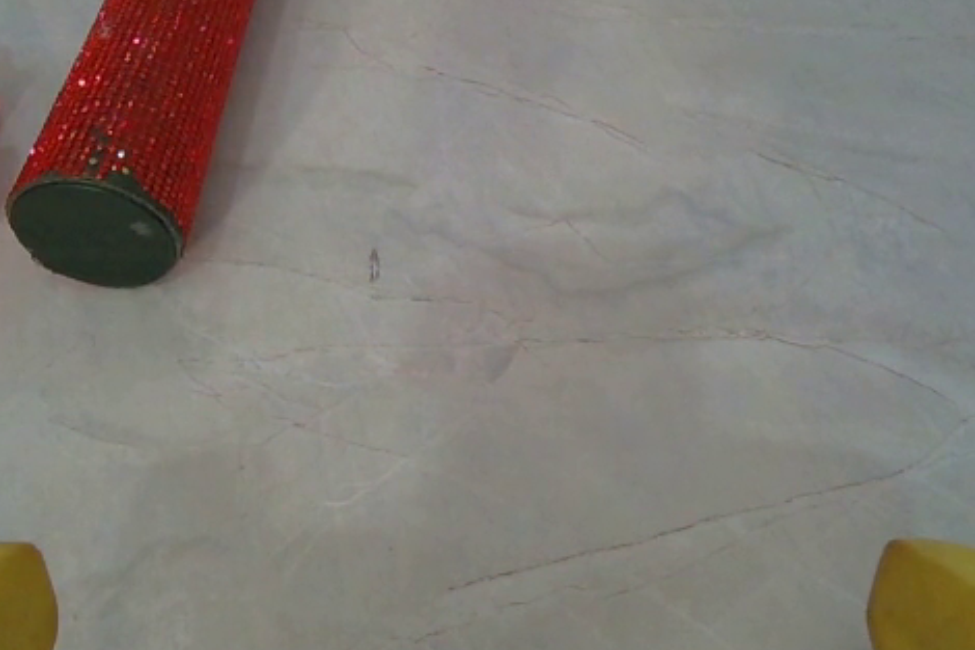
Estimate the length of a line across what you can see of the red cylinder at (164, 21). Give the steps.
Physical span ~ 3.7 cm
Endpoints: (104, 1), (241, 48)
Span in pixels = sqrt((241 - 104)**2 + (48 - 1)**2) = 145 px
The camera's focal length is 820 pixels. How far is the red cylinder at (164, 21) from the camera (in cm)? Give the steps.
Depth = focal length * physical span / span in pixels = 820 * 3.7 / 145 = 20.9 cm
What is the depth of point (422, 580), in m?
0.15
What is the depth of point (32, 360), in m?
0.18
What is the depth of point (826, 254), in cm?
20.6
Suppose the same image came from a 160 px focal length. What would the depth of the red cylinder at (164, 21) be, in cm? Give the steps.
Depth = focal length * physical span / span in pixels = 160 * 3.7 / 145 = 4.1 cm
